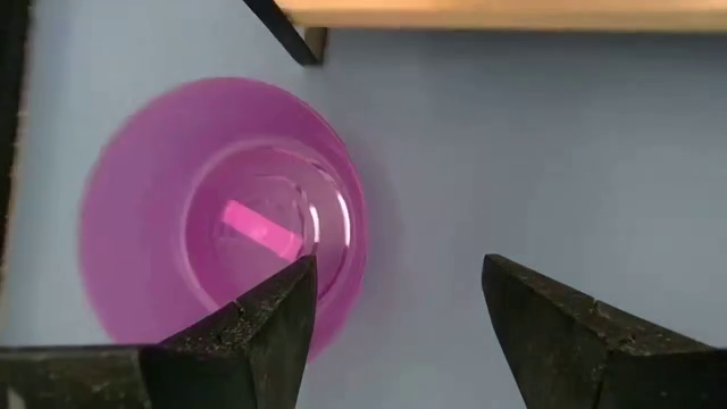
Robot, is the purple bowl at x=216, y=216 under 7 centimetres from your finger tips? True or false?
False
